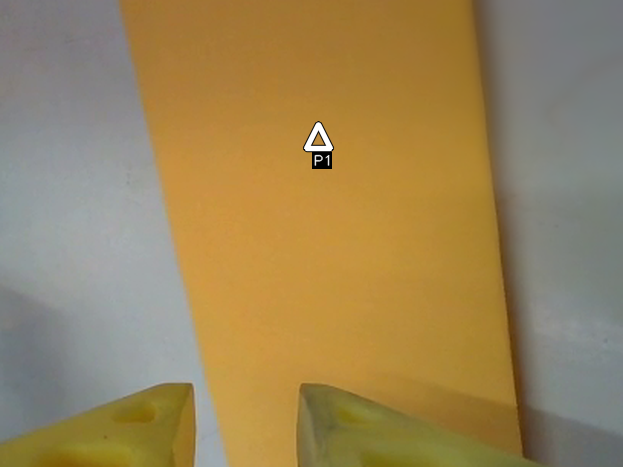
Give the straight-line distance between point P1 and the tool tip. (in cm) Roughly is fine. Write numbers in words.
six centimetres
